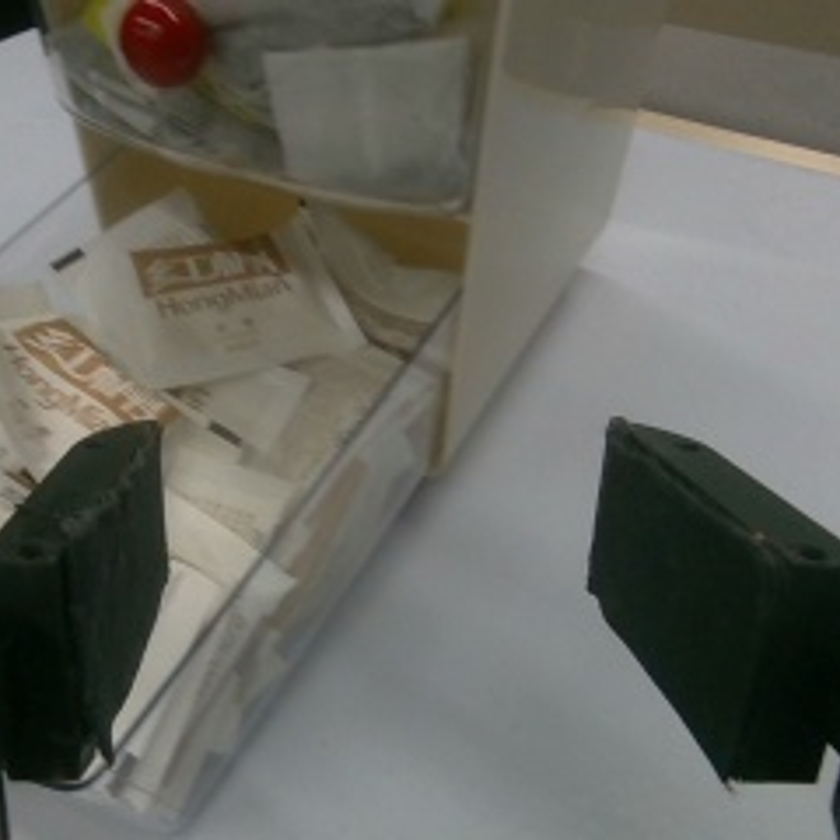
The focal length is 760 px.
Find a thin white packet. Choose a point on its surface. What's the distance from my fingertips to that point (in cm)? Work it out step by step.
Where the fingertips would meet: pixel (370, 464), depth ≈ 11.2 cm
Thin white packet: pixel (211, 309), depth ≈ 21.0 cm
Ahead = object depth - fingertip depth = 21.0 - 11.2 = 9.8 cm
Right of the fingertips ≈ -3.6 cm
Down from the fingertips ≈ -3.7 cm
Straight-line distance = √(ahead² + right² + down²) = √(9.8² + (-3.6)² + (-3.7)²) = 11.1 cm
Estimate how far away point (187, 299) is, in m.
0.210
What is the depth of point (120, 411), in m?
0.175
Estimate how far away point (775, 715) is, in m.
0.069
